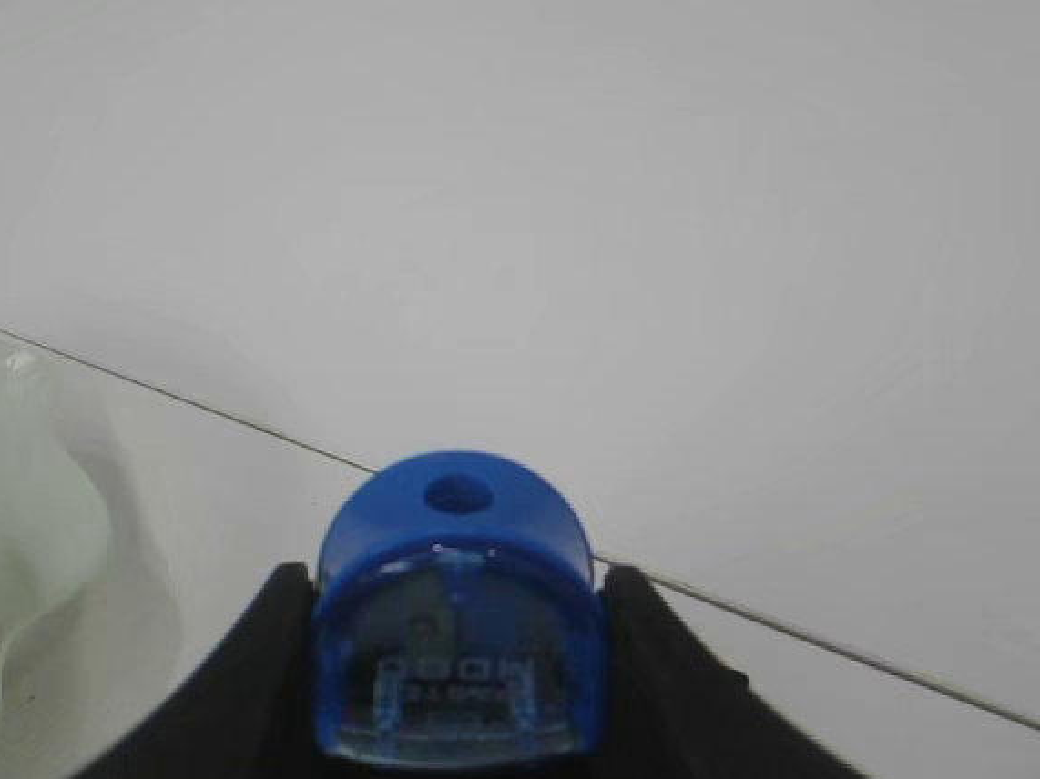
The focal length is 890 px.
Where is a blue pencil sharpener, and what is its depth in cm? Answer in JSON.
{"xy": [463, 623], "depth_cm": 10.2}
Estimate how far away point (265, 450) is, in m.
0.337
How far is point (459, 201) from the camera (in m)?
0.424
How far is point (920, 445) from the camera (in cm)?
32.6
